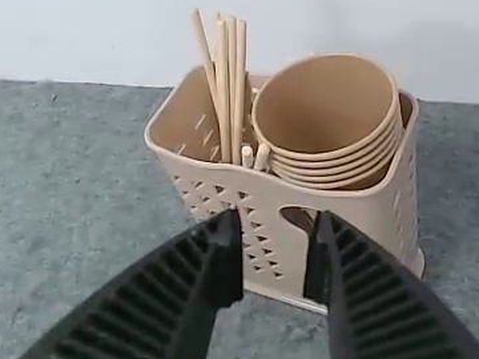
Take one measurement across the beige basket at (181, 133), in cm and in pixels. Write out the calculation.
True size ≈ 14.0 cm
Edge pixels: (173, 178), (416, 208)
Size in pixels = √((416 − 173)² + (208 − 178)²) = 245 px
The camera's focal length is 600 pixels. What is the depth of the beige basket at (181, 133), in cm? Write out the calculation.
Depth = focal length × true size / size in pixels = 600 × 14.0 / 245 = 34.3 cm
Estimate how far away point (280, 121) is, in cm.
33.9
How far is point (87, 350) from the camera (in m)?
0.09
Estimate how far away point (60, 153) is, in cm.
57.5
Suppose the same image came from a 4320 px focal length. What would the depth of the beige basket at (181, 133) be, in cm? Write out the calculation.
Depth = focal length × true size / size in pixels = 4320 × 14.0 / 245 = 246.9 cm
